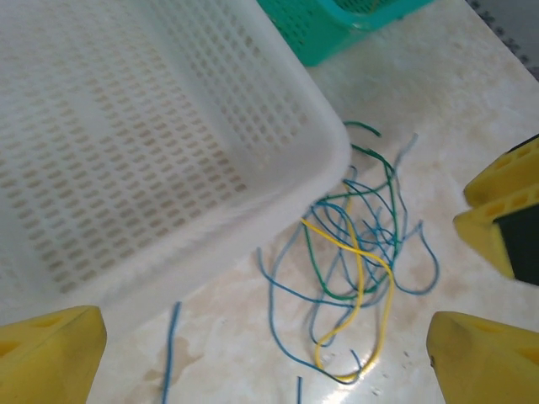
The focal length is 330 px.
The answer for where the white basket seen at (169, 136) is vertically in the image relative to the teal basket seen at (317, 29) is down.
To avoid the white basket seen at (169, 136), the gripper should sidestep right.
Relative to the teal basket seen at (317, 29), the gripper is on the left.
